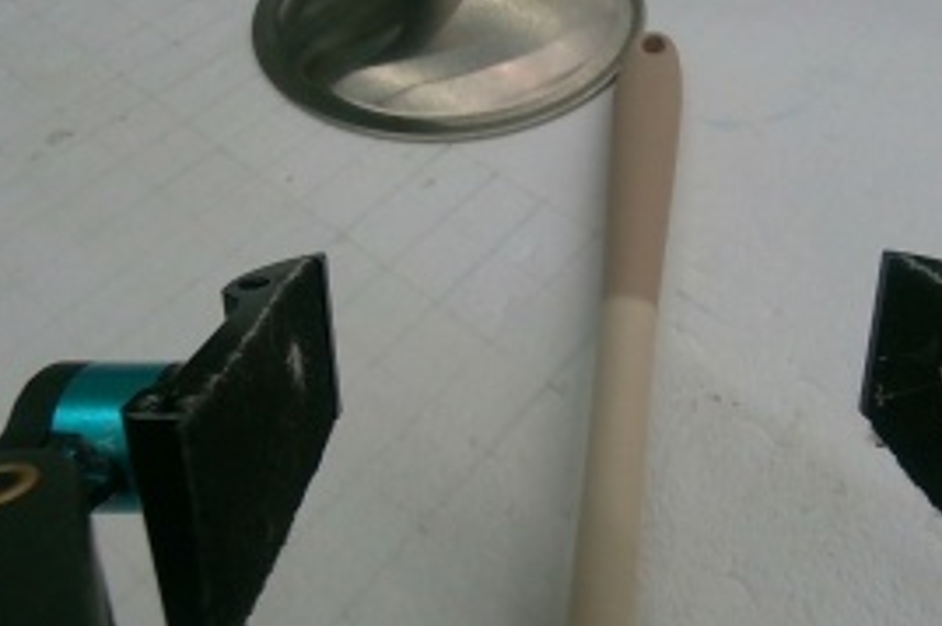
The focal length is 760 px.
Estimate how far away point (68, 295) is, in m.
0.213
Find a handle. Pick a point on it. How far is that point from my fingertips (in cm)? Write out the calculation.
Where the fingertips would meet: pixel (581, 316), depth: about 11.2 cm
Handle: pixel (649, 92), depth: about 24.8 cm
Ahead = object depth - fingertip depth = 24.8 - 11.2 = 13.6 cm
Right of the fingertips: about 3.3 cm
Down from the fingertips: about -6.5 cm
Straight-line distance = sqrt(ahead^2 + right^2 + down^2) = sqrt(13.6^2 + 3.3^2 + (-6.5)^2) = 15.4 cm
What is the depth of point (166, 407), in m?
0.066
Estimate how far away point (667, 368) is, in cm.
19.7
